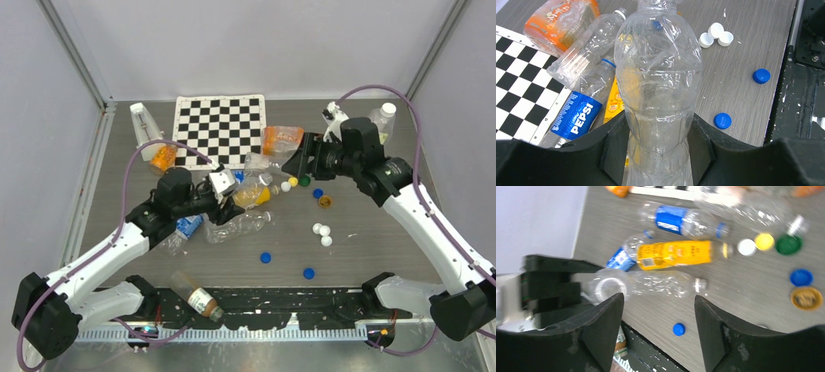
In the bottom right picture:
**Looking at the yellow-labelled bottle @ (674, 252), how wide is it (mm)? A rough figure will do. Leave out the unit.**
52

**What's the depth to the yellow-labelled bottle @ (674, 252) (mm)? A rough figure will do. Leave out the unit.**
360

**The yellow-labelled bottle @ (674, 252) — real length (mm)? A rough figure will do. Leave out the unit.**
211

